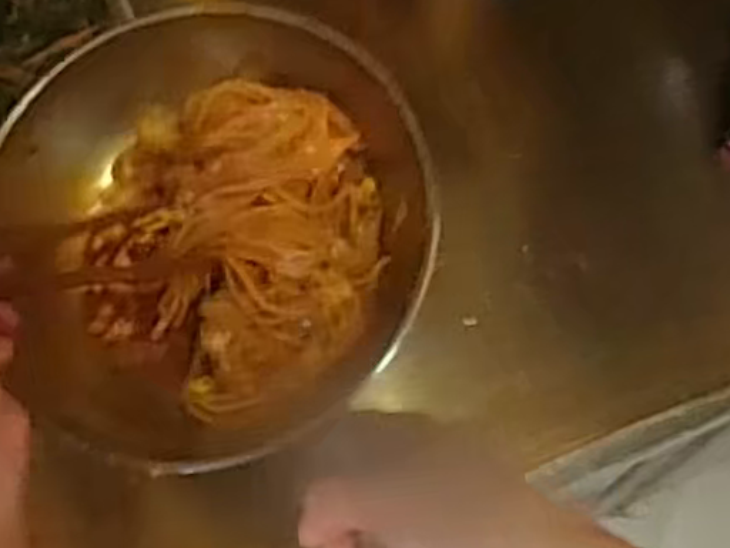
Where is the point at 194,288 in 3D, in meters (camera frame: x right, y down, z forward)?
(-0.083, 0.007, 0.520)

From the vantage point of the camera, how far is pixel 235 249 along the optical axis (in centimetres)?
49.2

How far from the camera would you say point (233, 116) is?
19.59 inches

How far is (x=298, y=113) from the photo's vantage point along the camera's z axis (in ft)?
1.64

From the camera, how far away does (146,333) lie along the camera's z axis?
524mm

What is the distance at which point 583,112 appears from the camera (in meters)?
0.86

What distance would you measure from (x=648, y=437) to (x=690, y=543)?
968 mm

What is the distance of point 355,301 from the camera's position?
498mm

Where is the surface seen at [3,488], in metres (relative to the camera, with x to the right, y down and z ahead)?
(-0.134, 0.079, 0.397)

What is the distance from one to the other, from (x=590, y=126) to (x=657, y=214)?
0.12 meters

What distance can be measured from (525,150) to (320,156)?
0.36 meters

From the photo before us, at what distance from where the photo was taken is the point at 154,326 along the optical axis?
520 millimetres

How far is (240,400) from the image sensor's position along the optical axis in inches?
19.89

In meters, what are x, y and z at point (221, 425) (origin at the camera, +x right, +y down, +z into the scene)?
(-0.068, 0.071, 0.506)

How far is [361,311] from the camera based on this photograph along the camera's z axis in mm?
500
